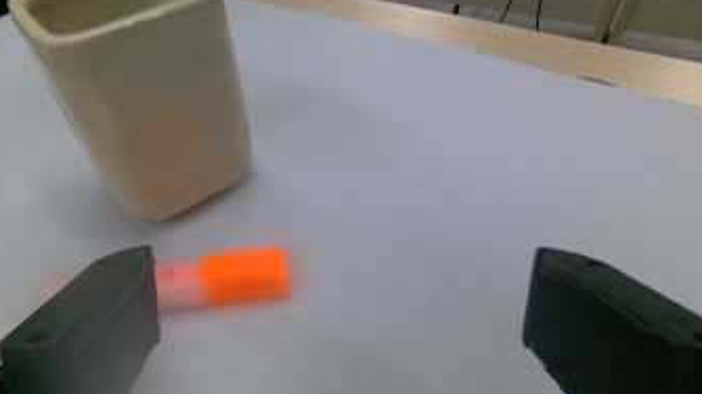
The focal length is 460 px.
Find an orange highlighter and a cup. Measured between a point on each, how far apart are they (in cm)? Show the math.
Orange highlighter: pixel (235, 275), depth ~ 20.8 cm
Cup: pixel (130, 45), depth ~ 18.0 cm
Gap across the image ~ 10.1 cm
Depth gap = 20.8 - 18.0 = 2.8 cm
Distance = sqrt(gap across the image**2 + depth gap**2) = sqrt(10.1**2 + 2.8**2) = 10.5 cm
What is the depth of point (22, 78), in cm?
38.5
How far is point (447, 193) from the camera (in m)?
0.249
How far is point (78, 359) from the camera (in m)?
0.065
